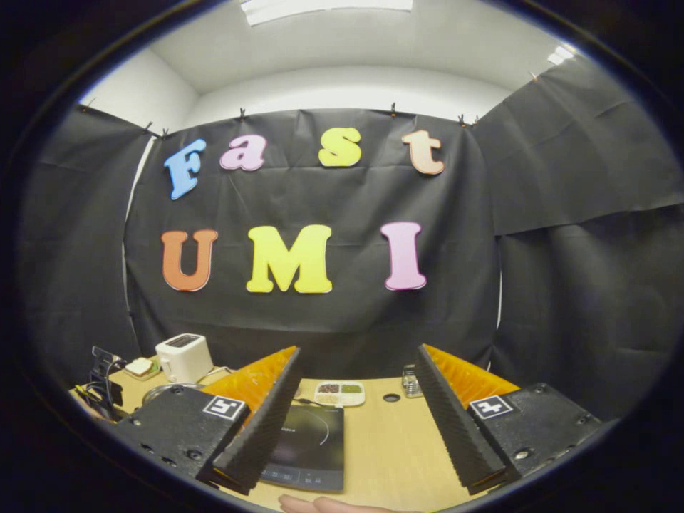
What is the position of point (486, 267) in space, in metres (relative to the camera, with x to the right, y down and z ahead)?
(0.613, 0.050, 0.840)

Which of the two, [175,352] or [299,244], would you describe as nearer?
[175,352]

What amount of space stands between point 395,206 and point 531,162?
2.083ft

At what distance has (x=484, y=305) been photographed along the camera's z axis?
81.8 centimetres

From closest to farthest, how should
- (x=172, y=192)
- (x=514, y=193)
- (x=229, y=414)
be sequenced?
(x=229, y=414) → (x=514, y=193) → (x=172, y=192)

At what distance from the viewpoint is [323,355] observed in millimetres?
863

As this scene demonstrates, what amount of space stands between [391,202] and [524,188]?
1.886 feet

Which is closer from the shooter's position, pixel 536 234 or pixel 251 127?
pixel 536 234

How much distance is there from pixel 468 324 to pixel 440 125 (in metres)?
1.153

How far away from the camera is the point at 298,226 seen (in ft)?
3.121

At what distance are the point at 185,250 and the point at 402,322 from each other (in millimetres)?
1027

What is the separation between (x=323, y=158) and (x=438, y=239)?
0.668m

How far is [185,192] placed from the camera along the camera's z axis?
3.065 ft

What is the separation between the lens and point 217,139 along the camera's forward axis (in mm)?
989

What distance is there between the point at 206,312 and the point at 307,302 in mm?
456

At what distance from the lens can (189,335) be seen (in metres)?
0.709

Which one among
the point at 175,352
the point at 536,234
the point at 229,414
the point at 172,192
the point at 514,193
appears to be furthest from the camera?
the point at 172,192

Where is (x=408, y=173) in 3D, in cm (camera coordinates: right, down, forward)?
(29.5, -42.8, 94.6)

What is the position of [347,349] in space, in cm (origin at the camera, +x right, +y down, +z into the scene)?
(1.8, 42.8, 86.4)

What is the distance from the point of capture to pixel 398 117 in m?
1.010

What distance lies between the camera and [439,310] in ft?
2.801

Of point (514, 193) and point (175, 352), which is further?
point (514, 193)

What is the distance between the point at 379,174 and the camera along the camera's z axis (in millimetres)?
959
